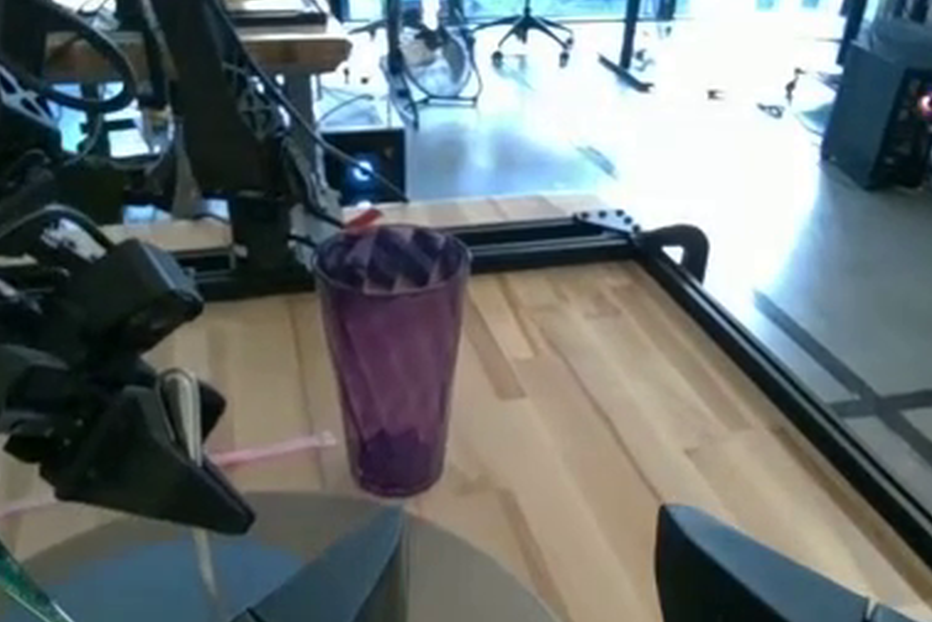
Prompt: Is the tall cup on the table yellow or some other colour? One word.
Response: Purple

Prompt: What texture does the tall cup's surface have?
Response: Slanted, faceted swirls

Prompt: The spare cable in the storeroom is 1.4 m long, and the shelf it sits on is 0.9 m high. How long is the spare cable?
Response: 1.4 m long

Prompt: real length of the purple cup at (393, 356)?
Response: about 17.0 centimeters

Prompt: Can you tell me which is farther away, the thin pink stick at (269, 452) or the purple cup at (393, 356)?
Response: the thin pink stick

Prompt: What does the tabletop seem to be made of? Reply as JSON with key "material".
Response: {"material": "wood"}

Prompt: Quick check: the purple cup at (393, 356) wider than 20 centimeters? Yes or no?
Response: no

